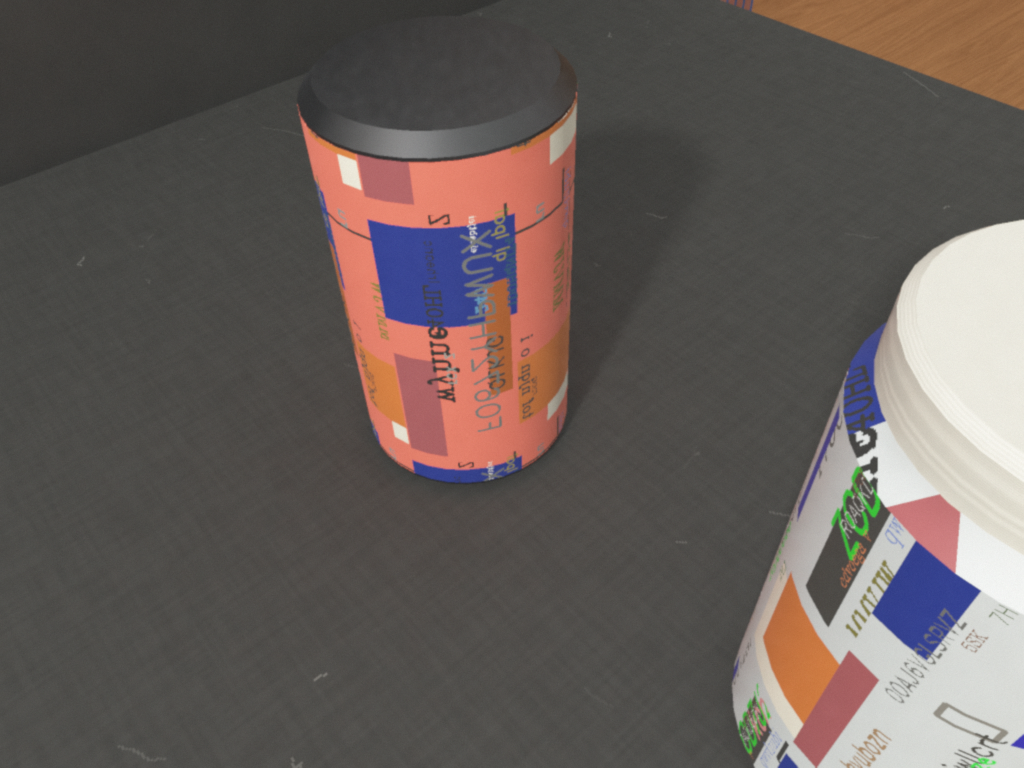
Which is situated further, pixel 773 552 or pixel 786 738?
pixel 773 552

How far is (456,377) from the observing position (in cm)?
21.8

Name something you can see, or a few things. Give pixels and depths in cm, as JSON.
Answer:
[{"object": "can", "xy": [451, 234], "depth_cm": 18.4}]

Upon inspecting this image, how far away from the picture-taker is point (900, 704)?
133mm

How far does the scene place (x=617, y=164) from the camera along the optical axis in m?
0.38

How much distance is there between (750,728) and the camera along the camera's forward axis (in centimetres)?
18.9

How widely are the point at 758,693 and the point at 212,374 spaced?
0.21 m

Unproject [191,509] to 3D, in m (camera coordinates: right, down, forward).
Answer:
(-0.100, 0.039, 0.254)

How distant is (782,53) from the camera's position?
0.46 m

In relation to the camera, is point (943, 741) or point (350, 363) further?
point (350, 363)

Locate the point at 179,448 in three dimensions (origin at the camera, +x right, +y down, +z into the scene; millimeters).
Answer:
(-111, 21, 271)

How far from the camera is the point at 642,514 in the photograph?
0.814ft

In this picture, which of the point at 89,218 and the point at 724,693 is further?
the point at 89,218

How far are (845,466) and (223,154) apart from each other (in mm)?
356

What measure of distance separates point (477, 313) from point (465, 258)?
0.02 metres

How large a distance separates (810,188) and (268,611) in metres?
0.29

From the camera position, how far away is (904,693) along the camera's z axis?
0.430 ft

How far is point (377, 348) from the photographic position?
220mm
